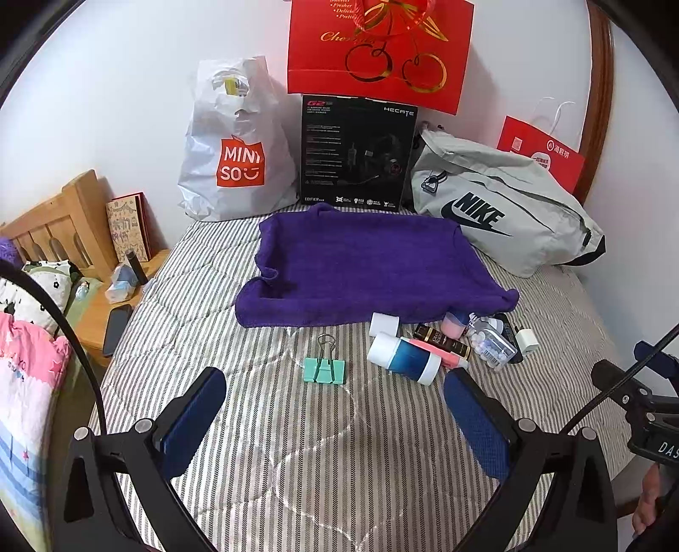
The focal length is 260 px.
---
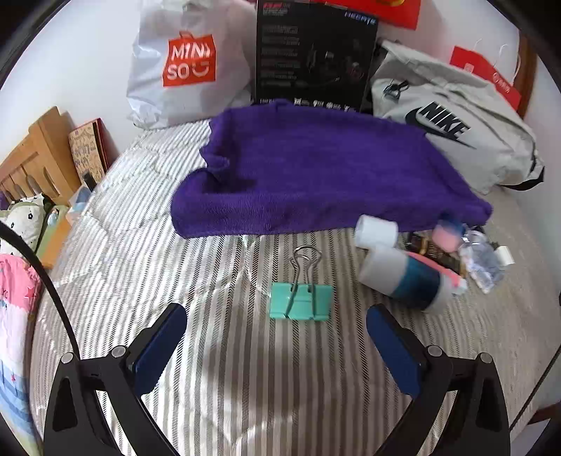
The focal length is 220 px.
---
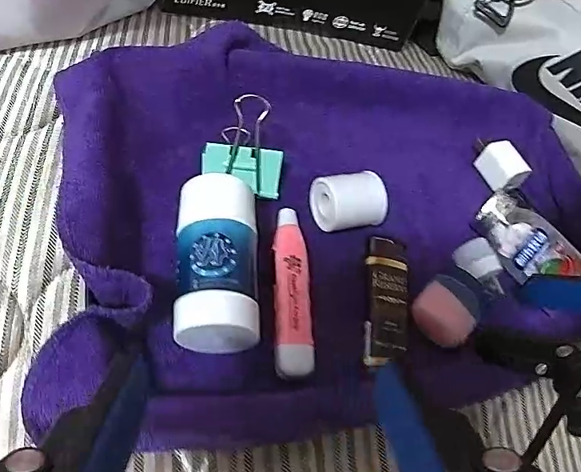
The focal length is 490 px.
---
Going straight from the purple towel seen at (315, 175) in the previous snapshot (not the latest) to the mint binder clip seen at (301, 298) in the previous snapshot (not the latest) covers 14.5 cm.
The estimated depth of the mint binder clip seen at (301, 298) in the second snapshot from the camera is 13.9 cm.
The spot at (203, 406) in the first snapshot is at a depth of 8.3 cm.
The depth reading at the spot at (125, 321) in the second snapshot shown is 13.2 cm.
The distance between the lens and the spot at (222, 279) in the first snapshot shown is 36.2 cm.
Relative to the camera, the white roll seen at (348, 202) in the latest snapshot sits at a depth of 24.8 cm.
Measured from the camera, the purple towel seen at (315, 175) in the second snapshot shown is 22.7 cm away.
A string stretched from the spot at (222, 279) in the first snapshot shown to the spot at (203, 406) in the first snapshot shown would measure 31.0 cm.
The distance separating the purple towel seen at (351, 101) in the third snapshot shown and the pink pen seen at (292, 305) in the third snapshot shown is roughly 15.6 cm.
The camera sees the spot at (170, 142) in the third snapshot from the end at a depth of 46.8 cm.
